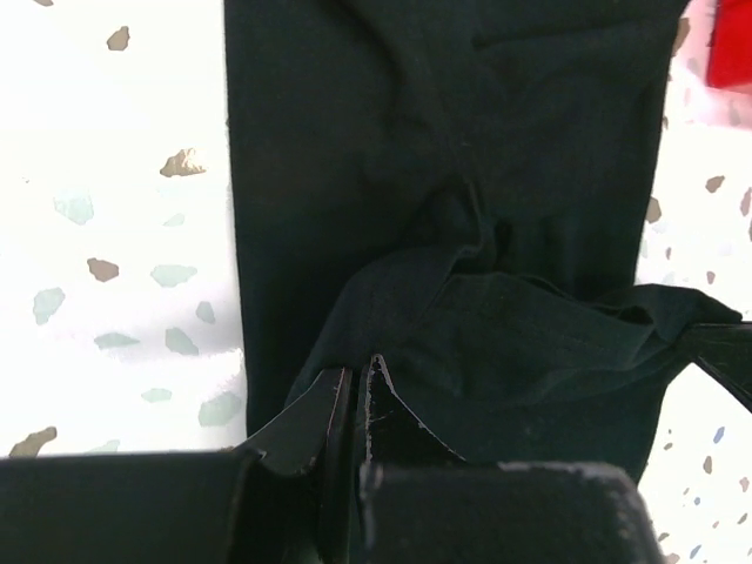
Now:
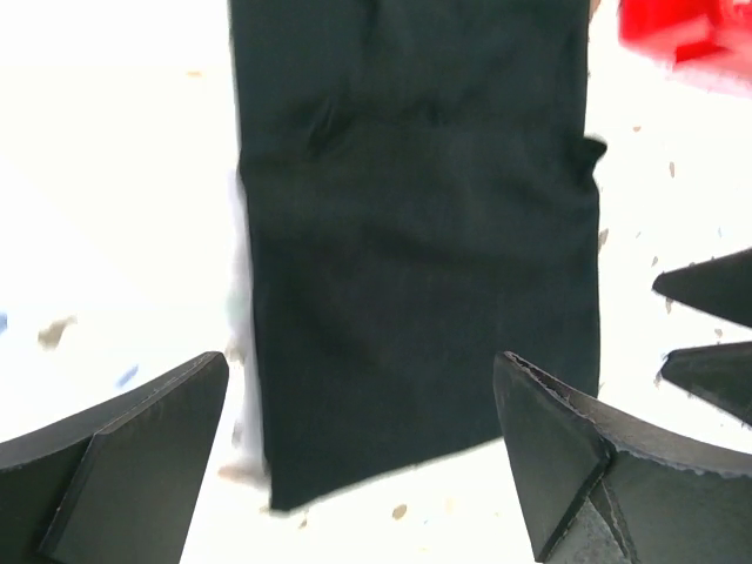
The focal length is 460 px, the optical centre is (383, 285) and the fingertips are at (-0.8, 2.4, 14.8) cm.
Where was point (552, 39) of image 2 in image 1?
[621, 95]
